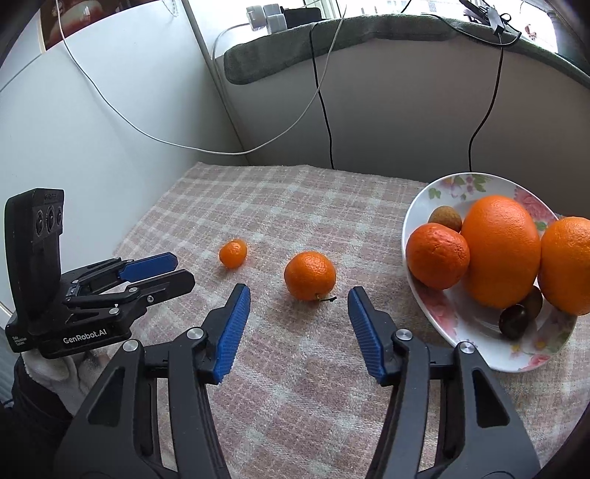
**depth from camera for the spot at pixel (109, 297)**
10.4cm.

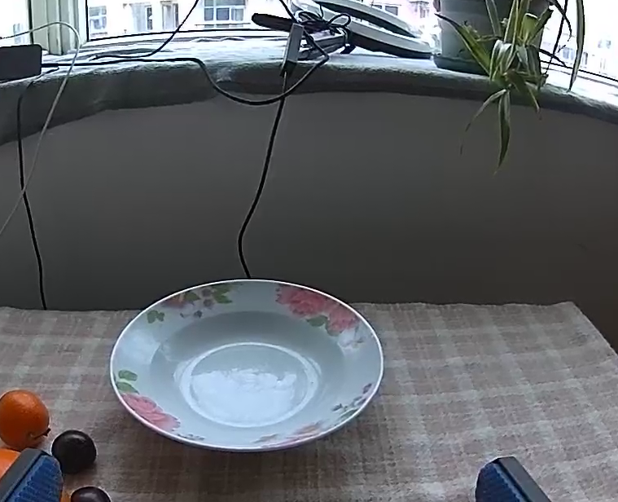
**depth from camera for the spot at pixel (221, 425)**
28.6cm.

